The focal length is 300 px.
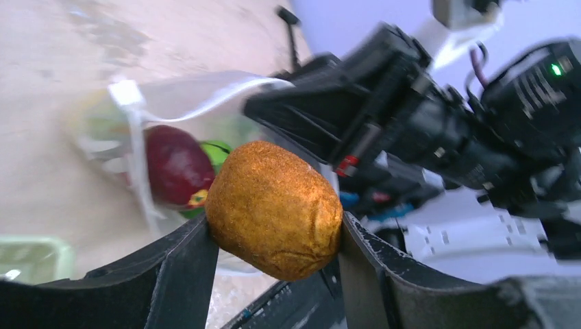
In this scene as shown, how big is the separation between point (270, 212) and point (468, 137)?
0.167m

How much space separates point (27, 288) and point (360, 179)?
16.78 inches

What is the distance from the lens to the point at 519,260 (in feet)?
2.199

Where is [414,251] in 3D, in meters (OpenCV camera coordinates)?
(0.208, 0.148, 0.508)

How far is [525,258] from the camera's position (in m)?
0.663

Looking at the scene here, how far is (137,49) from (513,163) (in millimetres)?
484

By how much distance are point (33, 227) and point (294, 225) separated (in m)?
0.313

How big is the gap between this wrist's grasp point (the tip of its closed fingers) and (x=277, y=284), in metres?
0.377

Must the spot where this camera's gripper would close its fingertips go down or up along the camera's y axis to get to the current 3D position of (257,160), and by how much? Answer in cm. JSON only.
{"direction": "up", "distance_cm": 2.7}

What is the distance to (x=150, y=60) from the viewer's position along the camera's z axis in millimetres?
446

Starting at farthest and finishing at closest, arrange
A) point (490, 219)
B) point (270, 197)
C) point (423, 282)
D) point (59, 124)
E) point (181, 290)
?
point (490, 219)
point (59, 124)
point (270, 197)
point (181, 290)
point (423, 282)

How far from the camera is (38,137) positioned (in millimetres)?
314

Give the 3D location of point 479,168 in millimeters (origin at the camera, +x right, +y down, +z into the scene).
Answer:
(140, 2, 221)

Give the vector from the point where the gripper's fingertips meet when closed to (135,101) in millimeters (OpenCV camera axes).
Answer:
(-82, -61, 17)

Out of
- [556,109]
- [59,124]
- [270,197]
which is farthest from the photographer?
[59,124]

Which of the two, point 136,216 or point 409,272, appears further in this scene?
point 136,216

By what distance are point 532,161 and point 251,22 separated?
61.7 centimetres

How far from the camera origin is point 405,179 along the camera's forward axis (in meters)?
0.496

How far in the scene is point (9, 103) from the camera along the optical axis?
12.03 inches

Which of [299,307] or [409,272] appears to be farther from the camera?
[299,307]

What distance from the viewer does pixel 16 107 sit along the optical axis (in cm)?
30.9

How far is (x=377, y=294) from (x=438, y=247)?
1.584 ft

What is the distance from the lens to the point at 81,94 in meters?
0.359

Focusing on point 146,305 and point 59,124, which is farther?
point 59,124

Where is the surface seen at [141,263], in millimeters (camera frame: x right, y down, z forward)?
(-41, 26, 79)

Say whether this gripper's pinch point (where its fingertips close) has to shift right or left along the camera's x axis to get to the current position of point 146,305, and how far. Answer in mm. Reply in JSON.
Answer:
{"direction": "left", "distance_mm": 26}

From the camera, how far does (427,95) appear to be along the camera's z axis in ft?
0.585
